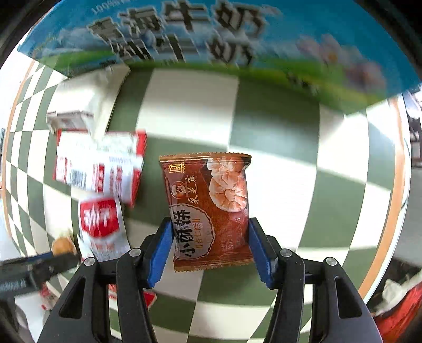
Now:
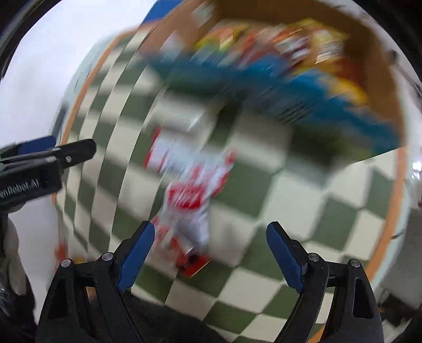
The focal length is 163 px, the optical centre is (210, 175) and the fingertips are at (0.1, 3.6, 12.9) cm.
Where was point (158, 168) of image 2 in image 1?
[64, 180]
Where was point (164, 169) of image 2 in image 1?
[69, 179]
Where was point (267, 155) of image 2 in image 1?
[204, 126]
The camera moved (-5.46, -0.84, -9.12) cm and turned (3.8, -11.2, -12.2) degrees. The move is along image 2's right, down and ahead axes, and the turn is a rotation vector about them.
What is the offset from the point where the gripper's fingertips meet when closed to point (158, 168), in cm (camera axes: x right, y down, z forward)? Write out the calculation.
Match in image 1: (64, 180)
Lens distortion: too large to triangulate
Estimated depth ≈ 25.9 cm
Right of the camera ≈ -8.6 cm
Down from the camera ≈ -1.1 cm
From the fingertips = (right, down, depth) − fingertips = (-8.6, -1.1, 25.9) − (0.1, 3.6, 12.9) = (-8.7, -4.7, 13.0) cm
If I closed now, would that point be between the fingertips? no
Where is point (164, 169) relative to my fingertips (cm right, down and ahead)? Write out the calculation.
Match in image 1: (69, 179)
Lens distortion: too large to triangulate
Estimated depth ≈ 25.6 cm
Right of the camera ≈ -7.5 cm
Down from the camera ≈ -1.0 cm
From the fingertips = (right, down, depth) − fingertips = (-7.5, -1.0, 25.6) − (0.1, 3.6, 12.9) = (-7.6, -4.6, 12.7) cm
If I closed now, would that point be between the fingertips? no
